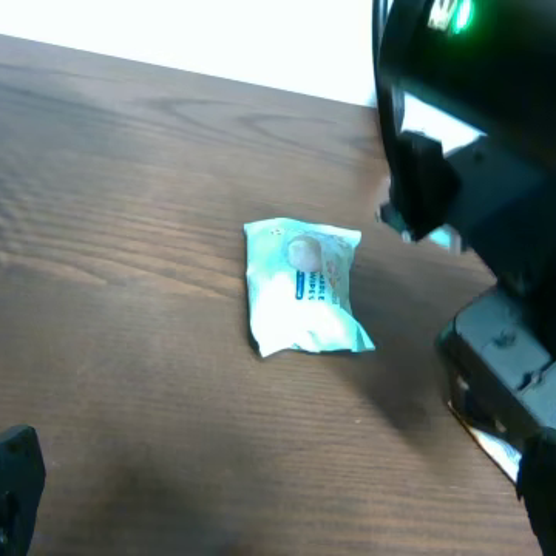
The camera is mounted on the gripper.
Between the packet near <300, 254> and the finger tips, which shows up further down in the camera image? the finger tips
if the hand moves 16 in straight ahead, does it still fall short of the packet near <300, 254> no
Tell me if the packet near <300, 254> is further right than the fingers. yes
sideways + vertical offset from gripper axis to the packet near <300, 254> right by 0.6 in; down by 2.1 in
